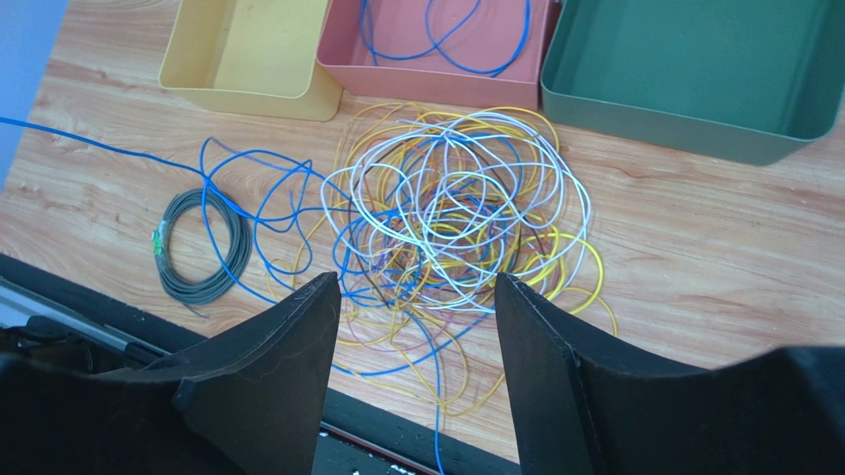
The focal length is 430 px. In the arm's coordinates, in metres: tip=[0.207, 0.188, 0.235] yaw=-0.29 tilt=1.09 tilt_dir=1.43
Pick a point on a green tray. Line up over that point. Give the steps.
Green tray: pixel (702, 76)
Going straight down, the gripper lands at: (492, 302)
Offset right in the picture ≈ 0.175 m
Offset up in the picture ≈ 0.175 m
Picture right, in the arm's axes = (cos(yaw), sin(yaw)) = (cos(-0.29), sin(-0.29)) = (0.958, -0.286)
Picture up, in the arm's axes = (-sin(yaw), cos(yaw)) = (0.286, 0.958)
Move = offset right * picture right + offset up * picture up = 0.175 * (0.958, -0.286) + 0.175 * (0.286, 0.958) = (0.218, 0.118) m
New position = tip + move = (0.207, 0.188) + (0.218, 0.118) = (0.425, 0.306) m
Distance to move = sqrt(0.218^2 + 0.118^2) = 0.248 m
Lined up before moving (within 0.02 m)? 0.248 >= 0.02, so no
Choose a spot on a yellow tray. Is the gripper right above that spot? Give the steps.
Yellow tray: pixel (241, 68)
Going straight down, the gripper lands at: (492, 302)
Offset right in the picture ≈ -0.268 m
Offset up in the picture ≈ 0.265 m
Picture right, in the arm's axes = (cos(yaw), sin(yaw)) = (cos(-0.29), sin(-0.29)) = (0.958, -0.286)
Picture up, in the arm's axes = (-sin(yaw), cos(yaw)) = (0.286, 0.958)
Move = offset right * picture right + offset up * picture up = -0.268 * (0.958, -0.286) + 0.265 * (0.286, 0.958) = (-0.181, 0.331) m
New position = tip + move = (0.207, 0.188) + (-0.181, 0.331) = (0.026, 0.519) m
Distance to move = sqrt((-0.181)^2 + 0.331^2) = 0.377 m
Lined up (within 0.02 m)? 0.377 >= 0.02, so no
